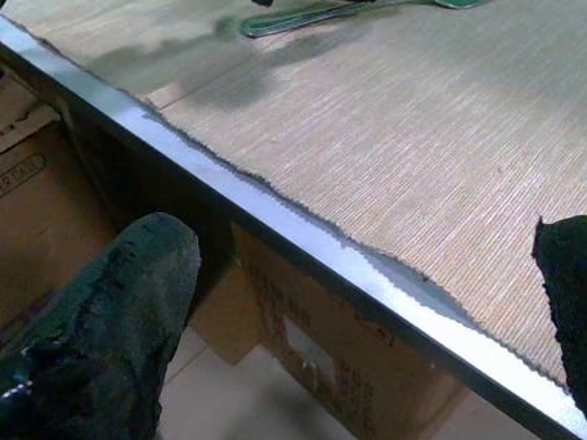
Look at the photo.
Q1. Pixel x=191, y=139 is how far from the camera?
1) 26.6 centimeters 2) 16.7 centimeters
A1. 1

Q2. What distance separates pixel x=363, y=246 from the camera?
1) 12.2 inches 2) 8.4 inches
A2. 2

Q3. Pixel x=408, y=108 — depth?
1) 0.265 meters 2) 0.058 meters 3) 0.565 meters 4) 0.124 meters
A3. 1

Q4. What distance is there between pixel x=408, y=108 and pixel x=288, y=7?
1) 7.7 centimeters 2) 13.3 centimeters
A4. 2

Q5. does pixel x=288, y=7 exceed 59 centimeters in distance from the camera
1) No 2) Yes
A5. 1

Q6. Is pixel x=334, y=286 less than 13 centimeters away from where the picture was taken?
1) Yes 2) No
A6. 2

